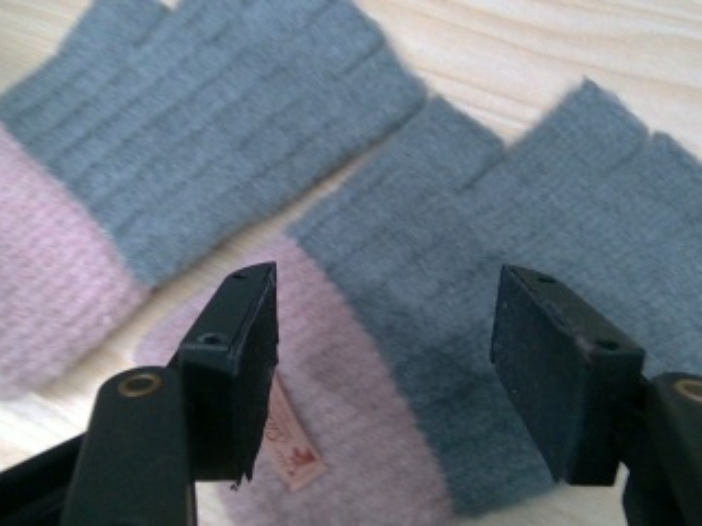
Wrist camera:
Query: Measure how far the tagged glove at pixel column 442, row 283 and the spot at column 172, row 391 are from each other. Use a full sentence.
Result: Between the tagged glove at pixel column 442, row 283 and the spot at column 172, row 391, the distance is 3.1 inches.
Query: Measure how far the spot at column 330, row 187 and the spot at column 569, row 345 are from each other. Use a full sentence.
Result: Between the spot at column 330, row 187 and the spot at column 569, row 345, the distance is 3.4 inches.
Query: Measure how far the spot at column 5, row 237 and the spot at column 47, row 290 are from each other. Use a full sentence.
Result: Between the spot at column 5, row 237 and the spot at column 47, row 290, the distance is 0.8 inches.
